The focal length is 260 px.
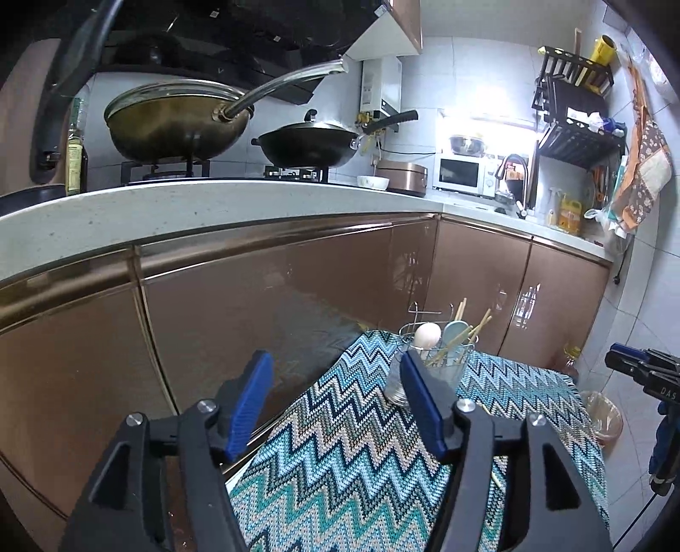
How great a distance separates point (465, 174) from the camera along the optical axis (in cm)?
140.4

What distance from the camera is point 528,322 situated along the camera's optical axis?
3.182 feet

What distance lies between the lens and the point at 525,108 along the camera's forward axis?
1.055 metres

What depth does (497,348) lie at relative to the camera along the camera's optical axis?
3.559ft

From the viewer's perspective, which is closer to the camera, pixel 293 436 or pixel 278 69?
pixel 293 436

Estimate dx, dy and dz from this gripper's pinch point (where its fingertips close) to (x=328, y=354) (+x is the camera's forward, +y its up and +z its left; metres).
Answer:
(0.385, -0.103, 0.015)

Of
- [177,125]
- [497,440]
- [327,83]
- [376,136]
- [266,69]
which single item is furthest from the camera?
[376,136]

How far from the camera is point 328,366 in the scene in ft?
1.727

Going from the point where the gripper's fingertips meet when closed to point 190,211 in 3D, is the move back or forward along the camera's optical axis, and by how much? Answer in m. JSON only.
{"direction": "forward", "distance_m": 0.070}

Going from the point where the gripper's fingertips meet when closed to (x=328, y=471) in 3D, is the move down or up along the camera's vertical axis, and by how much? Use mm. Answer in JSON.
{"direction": "down", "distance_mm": 213}

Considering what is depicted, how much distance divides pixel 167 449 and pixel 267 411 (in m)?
0.363

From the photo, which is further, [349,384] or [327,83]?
[327,83]

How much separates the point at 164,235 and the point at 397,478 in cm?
39.3

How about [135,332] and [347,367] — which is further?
[347,367]

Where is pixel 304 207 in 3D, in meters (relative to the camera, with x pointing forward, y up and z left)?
(0.329, 0.104, 0.042)

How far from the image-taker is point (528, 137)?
1.127 meters

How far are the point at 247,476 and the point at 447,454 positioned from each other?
311 millimetres

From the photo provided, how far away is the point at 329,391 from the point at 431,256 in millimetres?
876

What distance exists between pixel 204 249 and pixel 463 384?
0.517 metres

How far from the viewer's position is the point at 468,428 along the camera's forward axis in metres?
0.065

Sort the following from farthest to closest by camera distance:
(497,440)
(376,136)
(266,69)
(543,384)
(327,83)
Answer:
(376,136)
(327,83)
(266,69)
(543,384)
(497,440)

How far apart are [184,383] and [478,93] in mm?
2040

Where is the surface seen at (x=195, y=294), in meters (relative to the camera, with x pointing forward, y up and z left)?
(0.235, -0.009, 0.141)

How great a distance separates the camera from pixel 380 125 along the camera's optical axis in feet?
2.027

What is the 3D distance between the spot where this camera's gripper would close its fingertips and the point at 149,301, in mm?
181

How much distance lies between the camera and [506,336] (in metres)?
1.048

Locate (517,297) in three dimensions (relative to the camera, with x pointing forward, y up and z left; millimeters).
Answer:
(982, -52, -821)
